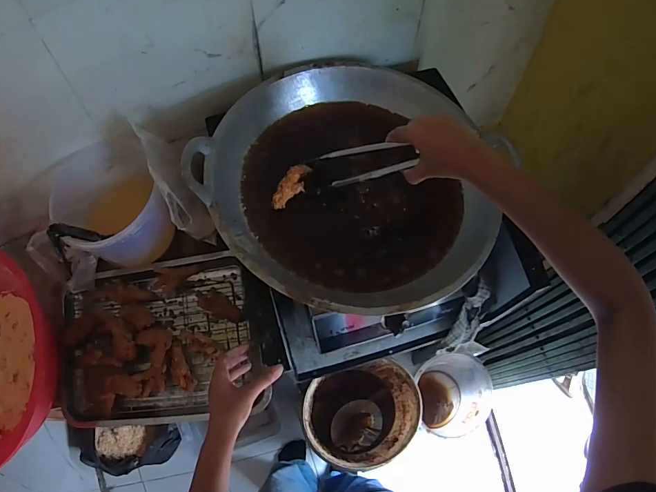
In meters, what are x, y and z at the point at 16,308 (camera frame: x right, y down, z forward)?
(-0.643, 0.126, 0.702)

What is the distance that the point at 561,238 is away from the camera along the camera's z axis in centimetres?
34.6

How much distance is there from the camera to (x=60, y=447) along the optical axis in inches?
40.85

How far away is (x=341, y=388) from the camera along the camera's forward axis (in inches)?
51.88

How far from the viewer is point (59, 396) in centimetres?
62.7

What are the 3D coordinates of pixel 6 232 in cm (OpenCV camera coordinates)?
(-69.0, -3.8, 72.8)

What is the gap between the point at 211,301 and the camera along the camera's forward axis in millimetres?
707

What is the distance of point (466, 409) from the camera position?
130.0 cm

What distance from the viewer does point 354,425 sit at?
123.6cm

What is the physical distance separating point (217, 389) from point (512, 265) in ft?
1.59

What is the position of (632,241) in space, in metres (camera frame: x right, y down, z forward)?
(0.523, -0.015, 0.582)

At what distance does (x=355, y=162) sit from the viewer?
0.64m

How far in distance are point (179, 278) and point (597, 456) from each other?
68.4 centimetres

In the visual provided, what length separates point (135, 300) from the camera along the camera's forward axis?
68.5cm
